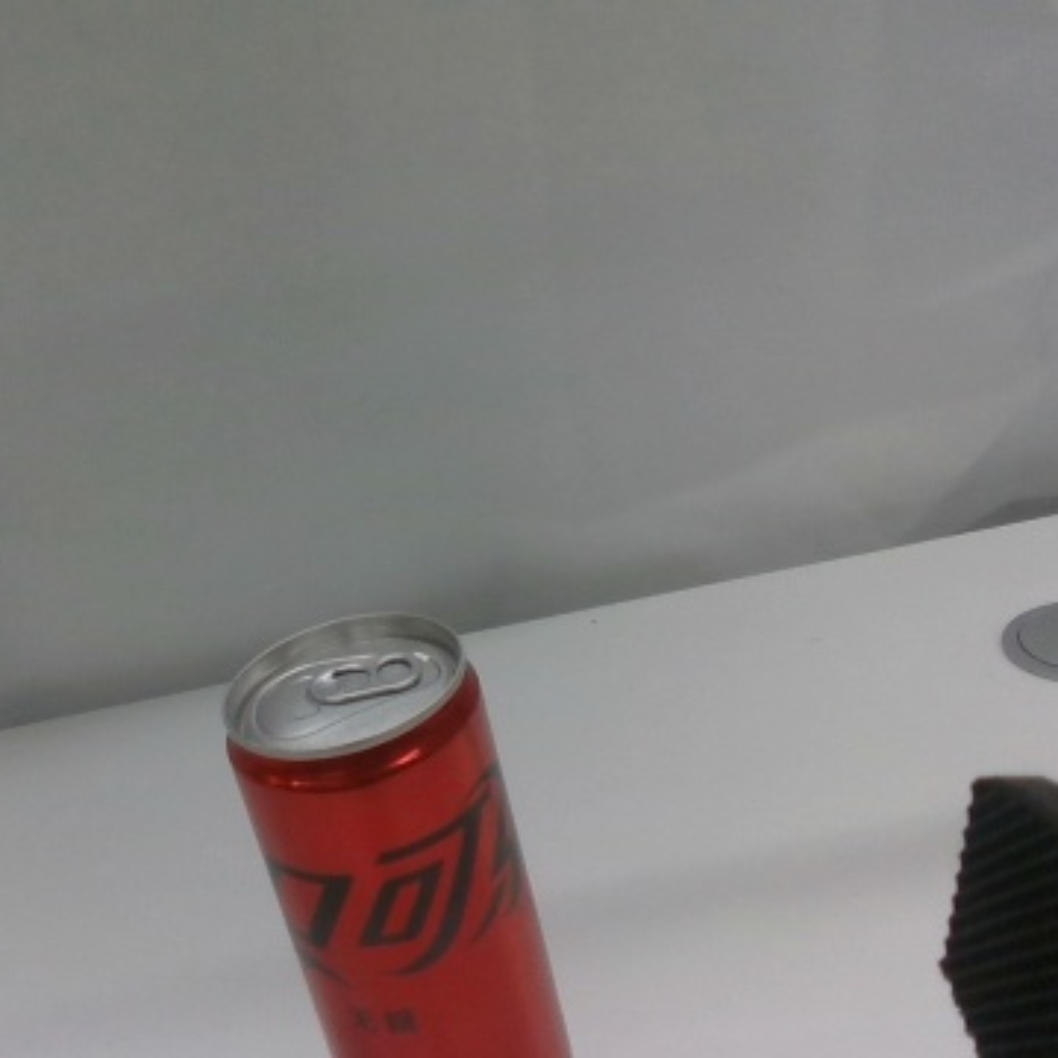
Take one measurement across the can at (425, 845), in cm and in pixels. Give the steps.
True size ≈ 5.2 cm
Opposite edges: (273, 883), (512, 824)
Size in pixels = sqrt((512 - 273)^2 + (883 - 824)^2) = 246 px
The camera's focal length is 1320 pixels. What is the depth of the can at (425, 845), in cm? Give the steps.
Distance from the camera = focal length * true size / size in pixels = 1320 * 5.2 / 246 = 27.9 cm
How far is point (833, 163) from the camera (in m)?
0.55
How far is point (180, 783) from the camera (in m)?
0.55
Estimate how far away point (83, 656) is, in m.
0.64
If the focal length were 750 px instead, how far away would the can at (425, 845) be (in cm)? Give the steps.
Distance from the camera = focal length * true size / size in pixels = 750 * 5.2 / 246 = 15.9 cm
